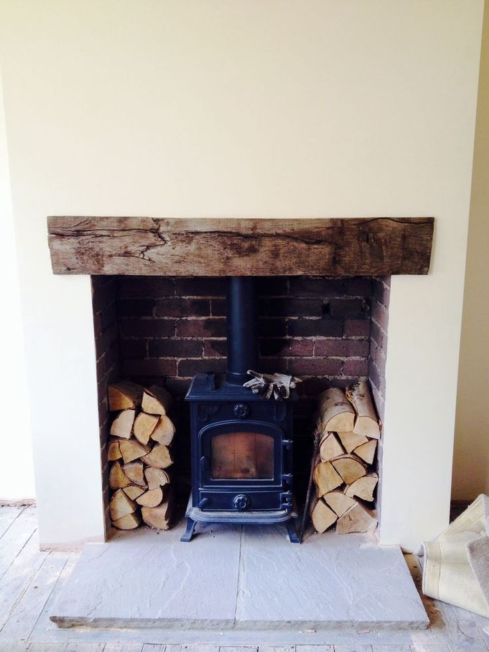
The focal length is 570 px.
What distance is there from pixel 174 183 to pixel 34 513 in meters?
1.71

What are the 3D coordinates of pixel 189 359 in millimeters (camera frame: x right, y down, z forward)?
(-258, 154, 2643)

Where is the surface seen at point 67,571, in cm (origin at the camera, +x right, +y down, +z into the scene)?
(-71, 98, 228)

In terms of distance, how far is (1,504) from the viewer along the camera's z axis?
9.08ft

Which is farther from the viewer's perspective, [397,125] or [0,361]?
[0,361]

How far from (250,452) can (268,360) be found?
1.47ft

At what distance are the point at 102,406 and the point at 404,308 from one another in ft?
4.20

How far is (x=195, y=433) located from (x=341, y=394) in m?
0.68

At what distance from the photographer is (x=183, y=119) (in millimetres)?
2062

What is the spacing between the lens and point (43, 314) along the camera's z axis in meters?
2.21

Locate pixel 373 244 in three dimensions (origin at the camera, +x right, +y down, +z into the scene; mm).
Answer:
(483, -303, 2125)

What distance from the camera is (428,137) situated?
2.06 meters

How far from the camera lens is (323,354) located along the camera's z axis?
2609mm

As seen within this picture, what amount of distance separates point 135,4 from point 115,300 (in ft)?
3.91

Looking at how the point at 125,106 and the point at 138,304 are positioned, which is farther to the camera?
the point at 138,304

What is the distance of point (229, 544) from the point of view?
238 centimetres

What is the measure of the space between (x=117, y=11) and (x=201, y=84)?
382 millimetres

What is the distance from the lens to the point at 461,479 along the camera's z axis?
2.67 meters

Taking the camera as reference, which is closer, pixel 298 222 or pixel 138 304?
pixel 298 222

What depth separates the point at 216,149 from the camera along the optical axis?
2.08 metres

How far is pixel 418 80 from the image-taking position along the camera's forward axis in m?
2.02
